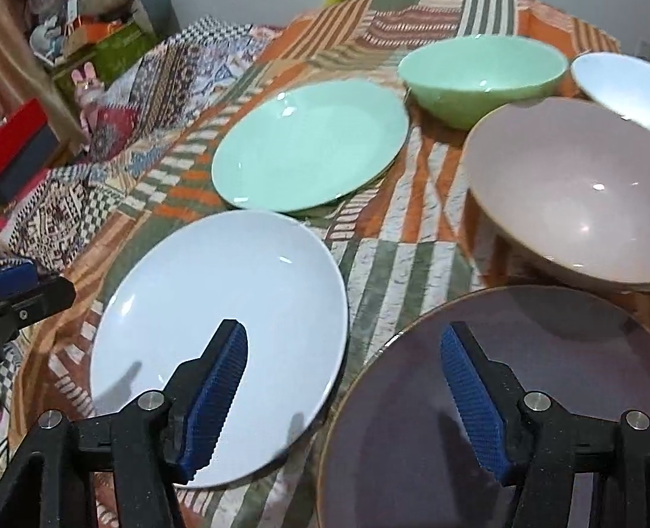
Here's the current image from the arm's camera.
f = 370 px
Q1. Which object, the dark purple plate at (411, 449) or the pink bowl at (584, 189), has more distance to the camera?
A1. Looks like the pink bowl.

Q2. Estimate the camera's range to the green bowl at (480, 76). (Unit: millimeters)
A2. I'd say 289 mm.

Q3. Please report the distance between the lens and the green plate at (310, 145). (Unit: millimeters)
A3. About 328 mm from the camera.

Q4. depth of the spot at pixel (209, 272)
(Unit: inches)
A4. It's 10.1 in away.

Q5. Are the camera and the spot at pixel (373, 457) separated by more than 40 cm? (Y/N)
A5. N

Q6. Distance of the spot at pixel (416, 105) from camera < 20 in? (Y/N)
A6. Y

